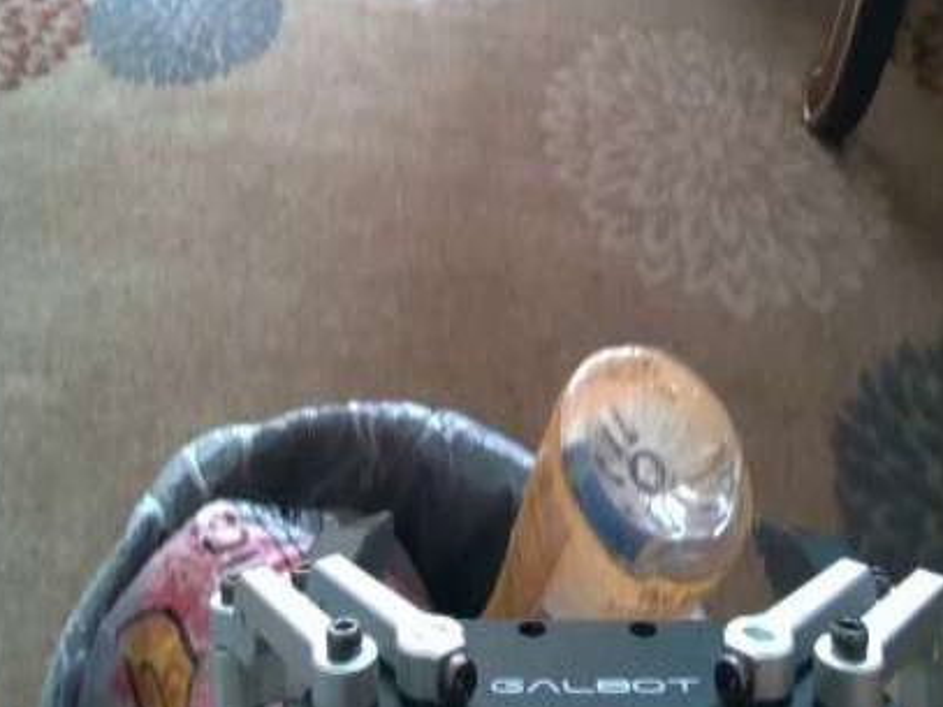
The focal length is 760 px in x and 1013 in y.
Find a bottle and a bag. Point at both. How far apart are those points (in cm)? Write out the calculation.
Bottle: at (629, 474), depth ≈ 19.9 cm
Bag: at (165, 673), depth ≈ 24.4 cm
Offset in the image plane ≈ 15.6 cm
Depth offset = 24.4 - 19.9 = 4.5 cm
Total distance = sqrt(offset in the image plane^2 + depth offset^2) = sqrt(15.6^2 + 4.5^2) = 16.2 cm
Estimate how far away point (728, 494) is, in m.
0.200
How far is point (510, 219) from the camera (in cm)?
84.6
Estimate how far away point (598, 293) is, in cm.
79.6
